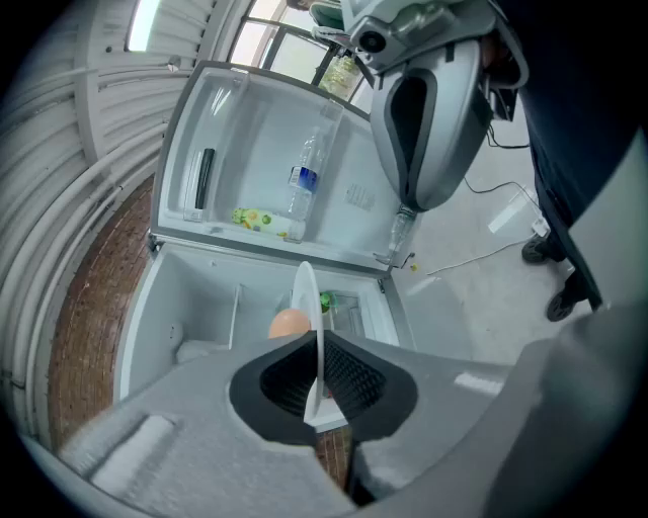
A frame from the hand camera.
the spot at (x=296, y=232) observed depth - 356 millimetres
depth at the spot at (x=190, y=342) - 401 millimetres
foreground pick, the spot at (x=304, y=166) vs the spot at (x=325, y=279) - the spot at (x=304, y=166)
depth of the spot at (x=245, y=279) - 512 millimetres
